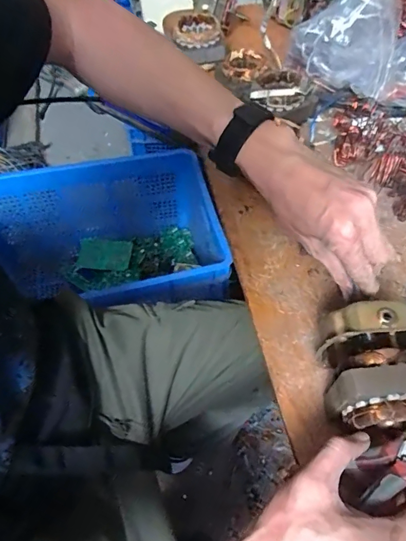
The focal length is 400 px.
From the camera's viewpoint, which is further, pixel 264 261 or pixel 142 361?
pixel 142 361

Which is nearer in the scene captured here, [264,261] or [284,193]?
[284,193]

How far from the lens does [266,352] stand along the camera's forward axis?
395 millimetres

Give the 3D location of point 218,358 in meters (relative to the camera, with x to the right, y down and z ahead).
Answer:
(0.023, 0.128, 0.576)

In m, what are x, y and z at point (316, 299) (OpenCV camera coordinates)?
(0.123, 0.032, 0.428)

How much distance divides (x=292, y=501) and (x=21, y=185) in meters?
1.042

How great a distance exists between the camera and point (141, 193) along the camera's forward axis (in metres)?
1.215

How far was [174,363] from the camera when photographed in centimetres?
56.7

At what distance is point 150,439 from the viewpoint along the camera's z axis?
51.0cm

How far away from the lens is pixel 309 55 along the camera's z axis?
61.4cm

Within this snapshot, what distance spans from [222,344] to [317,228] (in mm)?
295

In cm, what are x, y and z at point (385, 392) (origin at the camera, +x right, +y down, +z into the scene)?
(13.5, 9.1, 28.6)

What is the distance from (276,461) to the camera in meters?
0.989

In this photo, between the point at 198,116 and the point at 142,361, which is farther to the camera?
the point at 142,361

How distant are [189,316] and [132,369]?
11.8 cm

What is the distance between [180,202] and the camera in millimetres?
1244

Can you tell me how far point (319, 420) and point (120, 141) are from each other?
1644mm

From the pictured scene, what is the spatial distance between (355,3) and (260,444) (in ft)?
3.027

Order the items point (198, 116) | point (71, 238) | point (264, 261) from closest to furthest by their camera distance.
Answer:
point (198, 116)
point (264, 261)
point (71, 238)

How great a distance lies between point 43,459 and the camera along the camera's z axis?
0.417 meters

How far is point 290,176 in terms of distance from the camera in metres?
0.351

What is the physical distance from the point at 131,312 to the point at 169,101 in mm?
314

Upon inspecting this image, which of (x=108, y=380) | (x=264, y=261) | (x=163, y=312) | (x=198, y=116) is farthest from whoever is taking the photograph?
(x=163, y=312)
